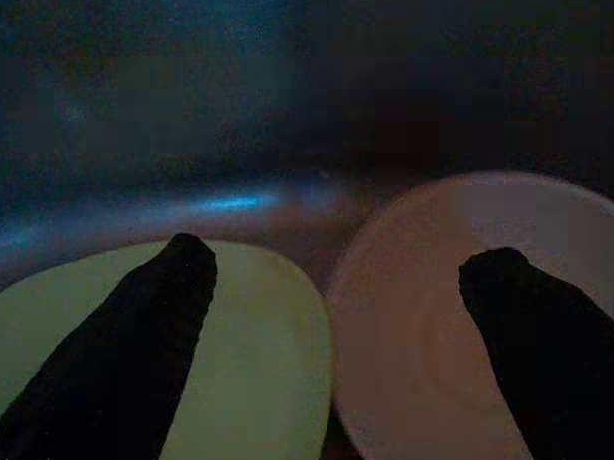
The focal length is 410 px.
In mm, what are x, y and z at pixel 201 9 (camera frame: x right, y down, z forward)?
(-55, -113, 203)

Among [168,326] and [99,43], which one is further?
[99,43]

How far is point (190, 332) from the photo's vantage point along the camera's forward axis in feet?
0.28

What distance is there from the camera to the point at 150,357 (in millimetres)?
70

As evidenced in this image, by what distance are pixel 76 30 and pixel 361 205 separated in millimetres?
195

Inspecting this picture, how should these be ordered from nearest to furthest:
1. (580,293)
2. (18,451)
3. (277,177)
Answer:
(18,451) → (580,293) → (277,177)

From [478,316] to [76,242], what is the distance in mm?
273

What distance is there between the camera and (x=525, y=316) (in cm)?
7.7

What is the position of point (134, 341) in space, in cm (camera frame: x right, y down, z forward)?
(-2.9, 1.9, 6.7)

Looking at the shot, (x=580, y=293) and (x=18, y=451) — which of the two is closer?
(x=18, y=451)

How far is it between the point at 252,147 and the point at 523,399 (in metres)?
0.22

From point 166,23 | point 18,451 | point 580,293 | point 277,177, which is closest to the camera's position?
point 18,451

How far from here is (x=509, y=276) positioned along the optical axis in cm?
8.5

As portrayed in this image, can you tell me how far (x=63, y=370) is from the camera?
0.06 m

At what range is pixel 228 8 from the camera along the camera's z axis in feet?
0.67

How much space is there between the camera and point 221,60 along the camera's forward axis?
0.22 metres

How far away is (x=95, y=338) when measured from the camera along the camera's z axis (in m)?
0.07

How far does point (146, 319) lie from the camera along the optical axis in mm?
71

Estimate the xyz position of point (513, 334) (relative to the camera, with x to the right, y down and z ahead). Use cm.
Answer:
(4.1, 2.1, 7.9)

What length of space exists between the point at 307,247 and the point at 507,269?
0.19 metres

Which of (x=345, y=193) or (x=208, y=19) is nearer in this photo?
(x=208, y=19)

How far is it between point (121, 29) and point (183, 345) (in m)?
0.19

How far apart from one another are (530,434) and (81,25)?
0.25 m
